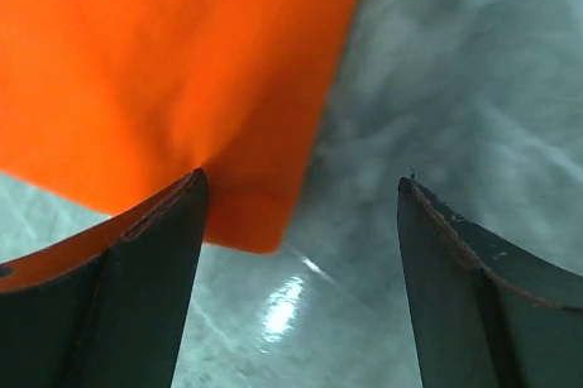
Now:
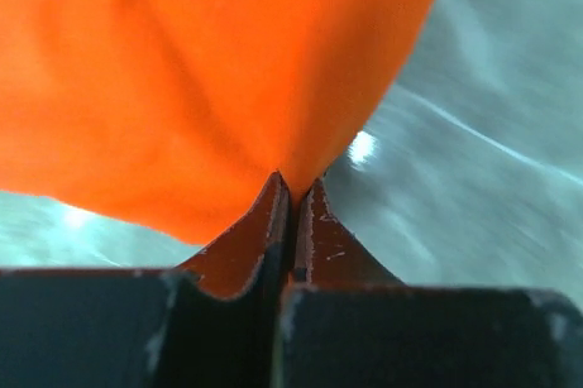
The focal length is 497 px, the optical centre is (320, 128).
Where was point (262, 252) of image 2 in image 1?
on the gripper
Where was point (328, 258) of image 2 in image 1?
on the gripper
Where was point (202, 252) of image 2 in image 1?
on the gripper
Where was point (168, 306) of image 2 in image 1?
on the gripper
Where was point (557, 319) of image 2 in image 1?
on the gripper
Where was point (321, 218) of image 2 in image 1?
on the gripper
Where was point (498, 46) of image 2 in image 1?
out of view
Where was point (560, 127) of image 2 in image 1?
out of view
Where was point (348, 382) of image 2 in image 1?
on the gripper
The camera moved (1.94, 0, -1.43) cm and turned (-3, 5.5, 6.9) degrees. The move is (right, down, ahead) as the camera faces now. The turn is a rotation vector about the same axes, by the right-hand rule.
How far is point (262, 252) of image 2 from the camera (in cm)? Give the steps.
Match in image 1: it moves with the camera, so can't triangulate
Estimated depth ≈ 8.8 cm
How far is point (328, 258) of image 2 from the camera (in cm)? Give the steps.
Match in image 1: it moves with the camera, so can't triangulate
Estimated depth ≈ 8.5 cm
